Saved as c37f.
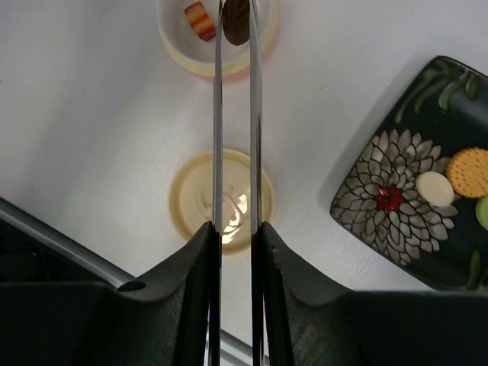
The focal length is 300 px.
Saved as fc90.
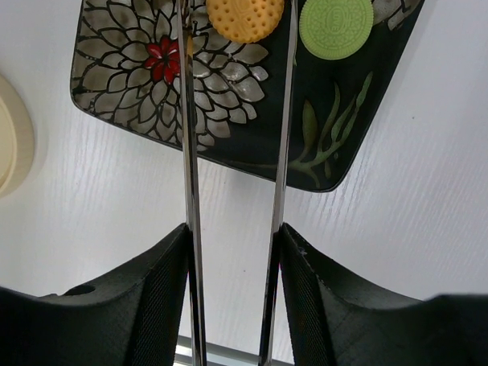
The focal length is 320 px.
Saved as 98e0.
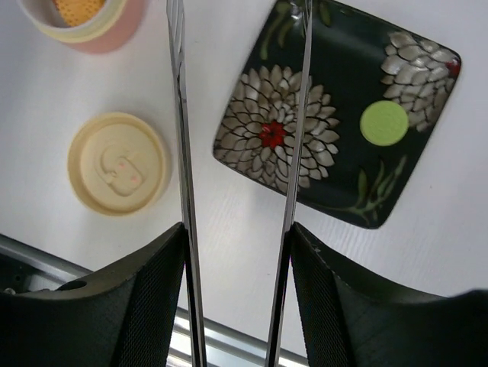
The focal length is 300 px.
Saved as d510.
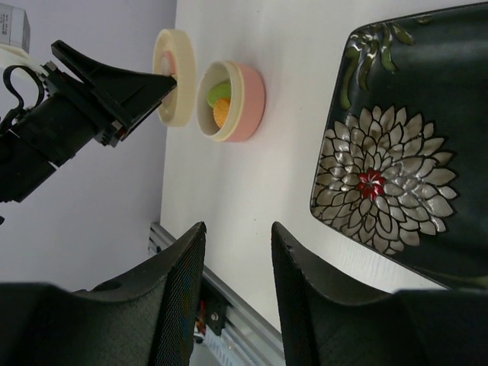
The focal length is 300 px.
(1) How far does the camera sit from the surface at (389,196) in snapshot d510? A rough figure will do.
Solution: 26 centimeters
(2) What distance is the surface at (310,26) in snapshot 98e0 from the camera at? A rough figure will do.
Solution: 30 centimeters
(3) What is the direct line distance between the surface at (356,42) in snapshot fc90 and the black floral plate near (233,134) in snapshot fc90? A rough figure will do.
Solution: 10 centimeters
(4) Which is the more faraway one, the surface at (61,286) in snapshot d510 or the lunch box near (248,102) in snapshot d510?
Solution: The surface at (61,286) in snapshot d510
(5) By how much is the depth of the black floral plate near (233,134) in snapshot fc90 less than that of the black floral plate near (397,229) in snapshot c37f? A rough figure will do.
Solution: 9 centimeters
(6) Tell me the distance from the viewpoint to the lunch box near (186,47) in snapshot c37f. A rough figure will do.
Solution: 31 centimeters
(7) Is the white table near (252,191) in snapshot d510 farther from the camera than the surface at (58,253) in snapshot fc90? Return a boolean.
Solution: True
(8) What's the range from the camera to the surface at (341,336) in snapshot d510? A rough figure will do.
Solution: 5 centimeters
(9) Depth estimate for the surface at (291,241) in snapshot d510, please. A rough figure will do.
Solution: 11 centimeters
